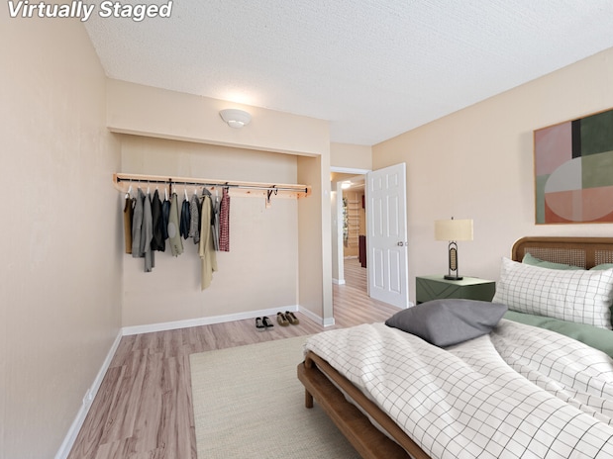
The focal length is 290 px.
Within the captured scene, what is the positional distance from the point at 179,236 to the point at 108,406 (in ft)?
5.62

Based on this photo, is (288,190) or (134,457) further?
(288,190)

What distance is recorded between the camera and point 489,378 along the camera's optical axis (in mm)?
1028

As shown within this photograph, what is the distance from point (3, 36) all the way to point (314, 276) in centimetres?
319

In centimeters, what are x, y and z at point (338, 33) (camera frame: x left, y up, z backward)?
(-22, 138, -202)

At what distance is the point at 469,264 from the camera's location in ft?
10.6

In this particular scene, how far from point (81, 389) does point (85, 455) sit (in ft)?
1.31

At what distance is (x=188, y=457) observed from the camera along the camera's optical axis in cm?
148

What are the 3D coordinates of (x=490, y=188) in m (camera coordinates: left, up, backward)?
(-1.96, 0.44, -3.03)

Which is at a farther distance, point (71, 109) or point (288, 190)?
point (288, 190)

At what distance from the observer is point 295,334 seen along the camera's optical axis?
10.4 feet

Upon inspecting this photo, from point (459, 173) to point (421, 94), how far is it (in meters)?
1.05

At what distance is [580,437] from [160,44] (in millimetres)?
2949

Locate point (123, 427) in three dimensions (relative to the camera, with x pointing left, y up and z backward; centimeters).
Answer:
(108, -118, -170)

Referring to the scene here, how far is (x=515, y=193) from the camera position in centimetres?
281

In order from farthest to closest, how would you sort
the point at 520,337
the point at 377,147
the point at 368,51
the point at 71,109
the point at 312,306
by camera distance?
1. the point at 377,147
2. the point at 312,306
3. the point at 368,51
4. the point at 71,109
5. the point at 520,337

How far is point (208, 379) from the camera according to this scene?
7.33ft

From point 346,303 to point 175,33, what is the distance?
12.7 ft

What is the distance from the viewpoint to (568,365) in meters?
1.17

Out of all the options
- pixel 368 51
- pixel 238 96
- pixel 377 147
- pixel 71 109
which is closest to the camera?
pixel 71 109

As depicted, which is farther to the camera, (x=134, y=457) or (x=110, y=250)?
(x=110, y=250)

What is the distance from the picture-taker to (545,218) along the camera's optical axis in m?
2.56

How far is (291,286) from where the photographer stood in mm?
4063
